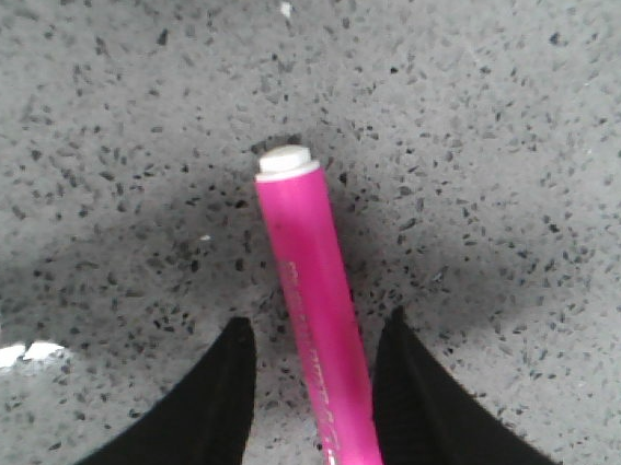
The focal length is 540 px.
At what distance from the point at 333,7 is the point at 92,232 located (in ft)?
0.25

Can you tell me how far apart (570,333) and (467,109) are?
7.0cm

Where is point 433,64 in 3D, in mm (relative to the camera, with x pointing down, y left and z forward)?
(-42, -31, 133)

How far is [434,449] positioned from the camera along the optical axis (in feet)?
0.24

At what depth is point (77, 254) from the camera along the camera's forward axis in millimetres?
126

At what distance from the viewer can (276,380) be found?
14.0 cm

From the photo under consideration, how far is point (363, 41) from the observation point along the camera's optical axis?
129 mm

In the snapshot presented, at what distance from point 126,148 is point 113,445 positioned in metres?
0.07

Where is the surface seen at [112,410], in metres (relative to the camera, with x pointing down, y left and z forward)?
(0.042, 0.047, 0.133)

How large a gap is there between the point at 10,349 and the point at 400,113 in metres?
0.11

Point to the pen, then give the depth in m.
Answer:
[303,281], 0.124 m

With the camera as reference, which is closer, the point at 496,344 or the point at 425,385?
the point at 425,385

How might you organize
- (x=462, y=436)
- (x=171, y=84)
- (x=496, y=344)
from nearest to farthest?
(x=462, y=436) → (x=171, y=84) → (x=496, y=344)

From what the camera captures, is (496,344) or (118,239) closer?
(118,239)

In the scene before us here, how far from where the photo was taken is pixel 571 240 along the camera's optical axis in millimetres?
148

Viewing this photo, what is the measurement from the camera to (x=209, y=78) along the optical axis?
124 millimetres

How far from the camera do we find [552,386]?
155 millimetres

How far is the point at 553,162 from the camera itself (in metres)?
0.14
